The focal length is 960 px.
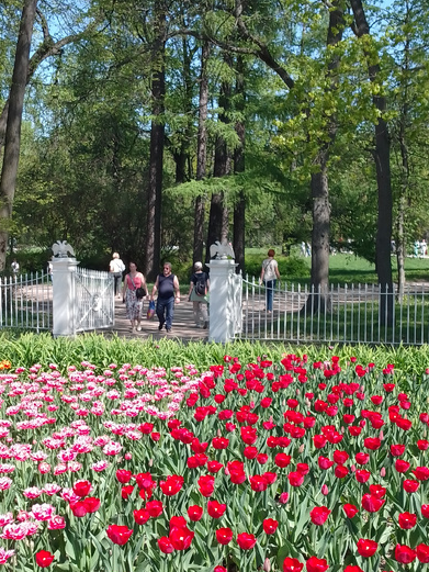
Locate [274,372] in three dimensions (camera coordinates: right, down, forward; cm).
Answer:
(47, 68, 750)

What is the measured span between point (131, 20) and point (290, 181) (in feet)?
33.0

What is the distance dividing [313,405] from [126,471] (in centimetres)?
224

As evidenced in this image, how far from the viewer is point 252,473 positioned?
4.70 m

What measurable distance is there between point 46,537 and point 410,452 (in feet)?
7.25

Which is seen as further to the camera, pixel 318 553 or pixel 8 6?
pixel 8 6

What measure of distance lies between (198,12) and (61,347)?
1196 centimetres

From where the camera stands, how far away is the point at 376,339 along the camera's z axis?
14.7 meters

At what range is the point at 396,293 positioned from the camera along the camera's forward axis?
15.2 m

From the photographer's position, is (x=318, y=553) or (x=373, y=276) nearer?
(x=318, y=553)

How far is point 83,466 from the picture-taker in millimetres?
5135

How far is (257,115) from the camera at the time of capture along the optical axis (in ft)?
94.0

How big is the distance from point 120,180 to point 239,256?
535cm

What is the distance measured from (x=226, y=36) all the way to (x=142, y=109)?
315 centimetres

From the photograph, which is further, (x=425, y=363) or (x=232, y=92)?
(x=232, y=92)

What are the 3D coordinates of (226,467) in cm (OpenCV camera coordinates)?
(6, 88, 460)

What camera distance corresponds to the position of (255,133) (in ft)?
95.7

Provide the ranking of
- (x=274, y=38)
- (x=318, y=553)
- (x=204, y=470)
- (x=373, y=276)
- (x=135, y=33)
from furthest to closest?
1. (x=373, y=276)
2. (x=274, y=38)
3. (x=135, y=33)
4. (x=204, y=470)
5. (x=318, y=553)

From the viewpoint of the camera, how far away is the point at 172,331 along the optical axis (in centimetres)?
1814

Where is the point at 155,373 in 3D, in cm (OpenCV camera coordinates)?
(-49, 73, 783)

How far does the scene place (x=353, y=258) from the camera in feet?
193

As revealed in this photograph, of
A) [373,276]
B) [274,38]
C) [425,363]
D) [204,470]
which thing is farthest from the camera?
[373,276]

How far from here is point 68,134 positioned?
33.9 m
